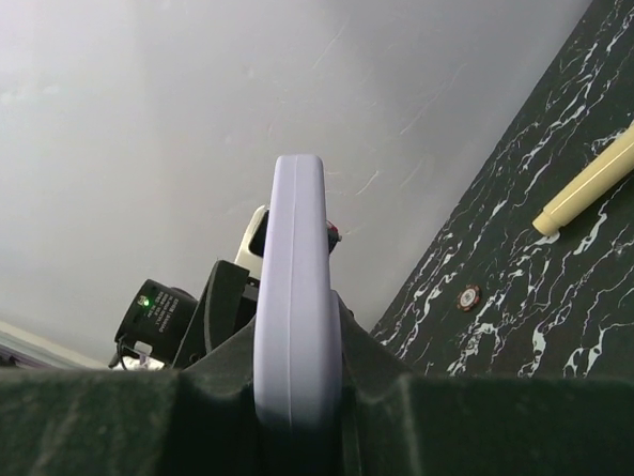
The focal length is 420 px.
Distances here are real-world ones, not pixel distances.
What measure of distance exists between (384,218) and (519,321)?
34.1cm

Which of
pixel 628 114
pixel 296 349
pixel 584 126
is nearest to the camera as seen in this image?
pixel 296 349

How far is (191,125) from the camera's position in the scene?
0.695 meters

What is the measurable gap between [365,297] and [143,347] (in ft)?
1.783

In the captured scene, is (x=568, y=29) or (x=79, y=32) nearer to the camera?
(x=79, y=32)

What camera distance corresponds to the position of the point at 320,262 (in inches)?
3.01

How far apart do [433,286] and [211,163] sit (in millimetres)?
421

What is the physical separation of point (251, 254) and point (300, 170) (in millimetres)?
194

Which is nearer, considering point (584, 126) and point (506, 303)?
point (506, 303)

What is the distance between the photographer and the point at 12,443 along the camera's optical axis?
30mm

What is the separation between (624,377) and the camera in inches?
13.77

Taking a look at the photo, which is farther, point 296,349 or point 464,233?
point 464,233

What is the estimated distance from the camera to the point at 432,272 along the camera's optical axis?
27.24 inches

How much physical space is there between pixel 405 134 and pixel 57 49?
0.580 m

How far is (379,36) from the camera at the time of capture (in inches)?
27.58

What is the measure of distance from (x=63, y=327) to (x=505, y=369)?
72.9cm

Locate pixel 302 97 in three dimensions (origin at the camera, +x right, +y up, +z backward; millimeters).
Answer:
(-25, 235, -707)

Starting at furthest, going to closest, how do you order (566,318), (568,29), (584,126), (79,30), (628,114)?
(568,29), (79,30), (584,126), (628,114), (566,318)

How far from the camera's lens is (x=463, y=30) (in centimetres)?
71.6

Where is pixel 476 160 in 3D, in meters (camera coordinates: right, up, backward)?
(0.284, 0.137, -0.753)

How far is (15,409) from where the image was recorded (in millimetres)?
32

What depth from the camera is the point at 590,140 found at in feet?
1.734

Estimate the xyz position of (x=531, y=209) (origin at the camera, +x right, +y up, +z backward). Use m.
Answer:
(0.284, 0.038, -0.558)
